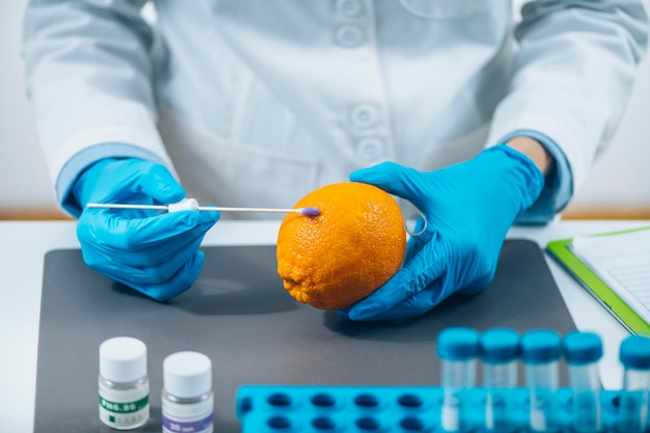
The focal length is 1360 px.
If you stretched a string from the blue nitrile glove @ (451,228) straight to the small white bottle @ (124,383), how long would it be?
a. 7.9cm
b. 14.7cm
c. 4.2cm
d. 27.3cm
d
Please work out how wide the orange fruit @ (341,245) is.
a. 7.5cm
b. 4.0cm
a
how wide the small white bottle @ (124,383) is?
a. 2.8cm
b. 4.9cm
a
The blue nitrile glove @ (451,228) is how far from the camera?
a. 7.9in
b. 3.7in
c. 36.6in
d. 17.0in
c
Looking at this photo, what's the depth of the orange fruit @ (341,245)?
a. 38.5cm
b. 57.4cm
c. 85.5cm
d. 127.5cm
c
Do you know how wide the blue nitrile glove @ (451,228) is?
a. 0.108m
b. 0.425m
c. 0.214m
a
